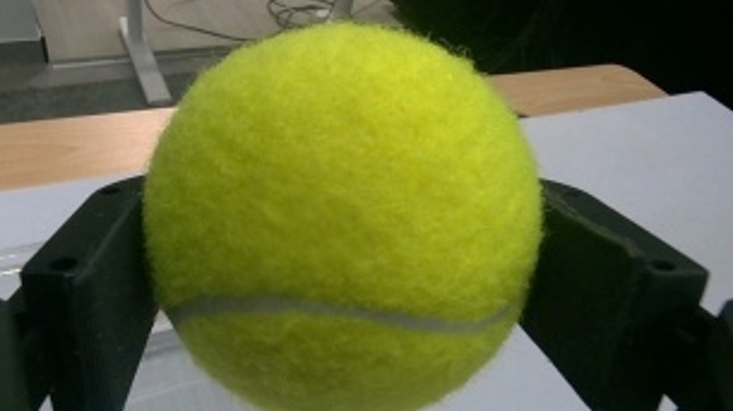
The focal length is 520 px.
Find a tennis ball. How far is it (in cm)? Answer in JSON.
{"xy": [344, 186], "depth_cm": 7.3}
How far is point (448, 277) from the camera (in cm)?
7.6
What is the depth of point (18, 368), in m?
0.07
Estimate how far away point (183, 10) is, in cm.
193.3
